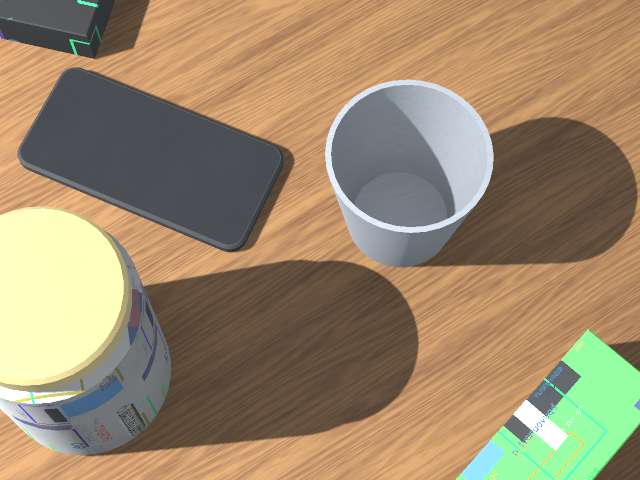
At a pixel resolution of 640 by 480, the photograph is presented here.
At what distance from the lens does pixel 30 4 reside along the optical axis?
0.729 meters

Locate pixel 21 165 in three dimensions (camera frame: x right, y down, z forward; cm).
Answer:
(-17.2, -4.3, 72.2)

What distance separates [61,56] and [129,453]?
244 mm

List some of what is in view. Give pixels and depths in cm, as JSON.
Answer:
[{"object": "cup", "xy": [407, 168], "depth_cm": 71.2}]

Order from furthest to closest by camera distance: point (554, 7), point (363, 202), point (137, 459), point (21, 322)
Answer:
point (554, 7) → point (363, 202) → point (137, 459) → point (21, 322)

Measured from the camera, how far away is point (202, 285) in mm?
696

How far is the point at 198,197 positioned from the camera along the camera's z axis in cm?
70.6

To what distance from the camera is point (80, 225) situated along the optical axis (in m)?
0.557

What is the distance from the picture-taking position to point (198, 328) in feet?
2.254

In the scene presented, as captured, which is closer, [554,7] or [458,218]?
[458,218]

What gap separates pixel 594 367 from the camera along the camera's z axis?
64.0 centimetres

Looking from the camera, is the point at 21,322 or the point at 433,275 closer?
the point at 21,322

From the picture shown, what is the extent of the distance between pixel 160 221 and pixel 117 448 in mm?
128

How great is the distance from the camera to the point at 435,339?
2.246ft

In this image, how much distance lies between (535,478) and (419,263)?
0.141 metres

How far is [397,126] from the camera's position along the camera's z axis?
0.676m

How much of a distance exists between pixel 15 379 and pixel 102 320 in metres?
0.044

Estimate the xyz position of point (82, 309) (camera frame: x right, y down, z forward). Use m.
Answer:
(-0.103, 0.030, 0.543)
